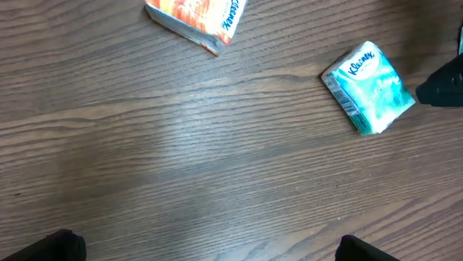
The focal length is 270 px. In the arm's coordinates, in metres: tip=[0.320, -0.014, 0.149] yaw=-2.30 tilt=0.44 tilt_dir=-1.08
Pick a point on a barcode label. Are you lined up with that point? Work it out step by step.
Barcode label: at (344, 99)
Spot straight below the gripper: (179, 179)
Offset right in the picture ≈ 0.154 m
Offset up in the picture ≈ 0.076 m
Picture right, in the arm's axes = (cos(yaw), sin(yaw)) = (cos(-2.30), sin(-2.30)) = (-0.666, -0.746)
Picture up, in the arm's axes = (-sin(yaw), cos(yaw)) = (0.746, -0.666)
Move = offset right × picture right + offset up × picture up = 0.154 × (-0.666, -0.746) + 0.076 × (0.746, -0.666) = (-0.046, -0.166) m
Goal = tip + move = (0.320, -0.014) + (-0.046, -0.166) = (0.274, -0.180) m
Length of the move = √((-0.046)² + (-0.166)²) = 0.172 m
Lined up (within 0.02 m)? 0.172 ≥ 0.02, so no
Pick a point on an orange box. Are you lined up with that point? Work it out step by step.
Orange box: at (203, 20)
Spot straight below the gripper: (179, 179)
Offset right in the picture ≈ 0.017 m
Offset up in the picture ≈ 0.133 m
Picture right, in the arm's axes = (cos(yaw), sin(yaw)) = (cos(-2.30), sin(-2.30)) = (-0.666, -0.746)
Picture up, in the arm's axes = (-sin(yaw), cos(yaw)) = (0.746, -0.666)
Move = offset right × picture right + offset up × picture up = 0.017 × (-0.666, -0.746) + 0.133 × (0.746, -0.666) = (0.088, -0.101) m
Goal = tip + move = (0.320, -0.014) + (0.088, -0.101) = (0.408, -0.115) m
Length of the move = √(0.088² + (-0.101)²) = 0.134 m
Lined up (within 0.02 m)? 0.134 ≥ 0.02, so no
